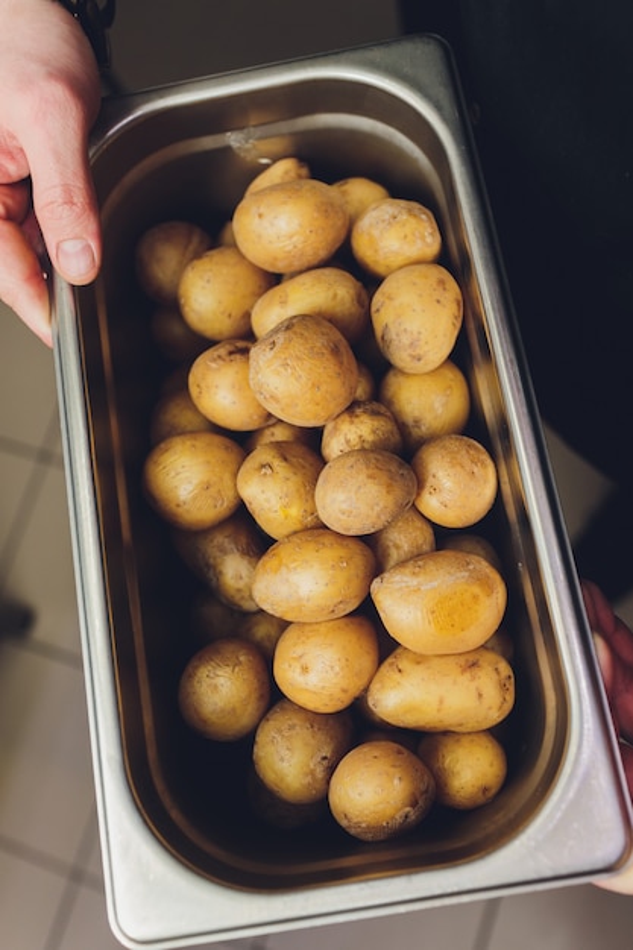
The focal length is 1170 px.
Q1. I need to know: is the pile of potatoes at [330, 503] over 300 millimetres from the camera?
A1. Yes

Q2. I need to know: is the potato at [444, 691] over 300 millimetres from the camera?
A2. Yes

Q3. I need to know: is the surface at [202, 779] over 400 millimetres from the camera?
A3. Yes

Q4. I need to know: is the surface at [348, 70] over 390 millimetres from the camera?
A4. Yes

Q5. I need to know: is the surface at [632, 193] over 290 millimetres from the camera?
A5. Yes

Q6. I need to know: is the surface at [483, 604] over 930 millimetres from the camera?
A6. No

